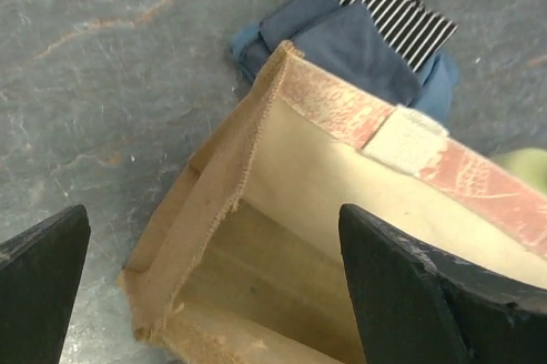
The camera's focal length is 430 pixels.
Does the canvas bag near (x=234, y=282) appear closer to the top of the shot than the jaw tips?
No.
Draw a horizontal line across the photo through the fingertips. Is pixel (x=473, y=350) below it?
Yes.
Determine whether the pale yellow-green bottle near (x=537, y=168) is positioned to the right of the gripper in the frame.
yes
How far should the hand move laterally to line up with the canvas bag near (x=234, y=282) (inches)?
That's 0.8 inches right.
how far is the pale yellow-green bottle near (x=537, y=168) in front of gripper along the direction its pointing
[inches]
About 6.1 inches, forward only.
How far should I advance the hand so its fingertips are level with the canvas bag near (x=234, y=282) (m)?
0.096 meters forward.
